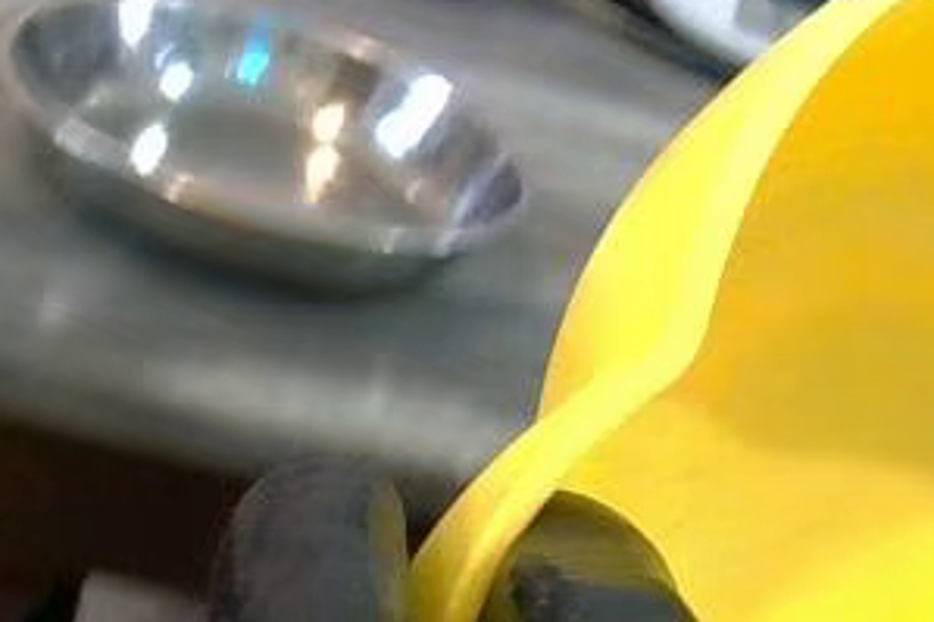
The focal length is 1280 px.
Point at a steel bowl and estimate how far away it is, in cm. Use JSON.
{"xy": [276, 148], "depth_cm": 40.8}
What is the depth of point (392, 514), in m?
0.089
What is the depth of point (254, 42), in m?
0.423
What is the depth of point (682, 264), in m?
0.087
